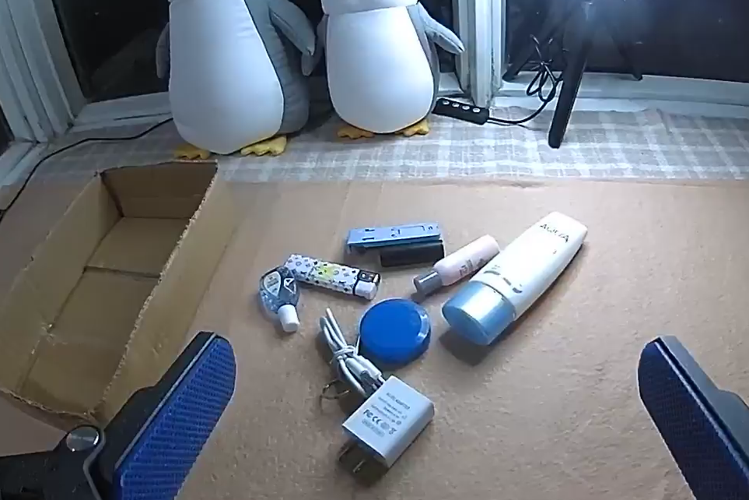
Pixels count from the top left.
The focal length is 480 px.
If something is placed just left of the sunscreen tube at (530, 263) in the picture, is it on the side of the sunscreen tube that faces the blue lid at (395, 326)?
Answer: yes
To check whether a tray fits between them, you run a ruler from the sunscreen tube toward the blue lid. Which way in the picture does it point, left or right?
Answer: left
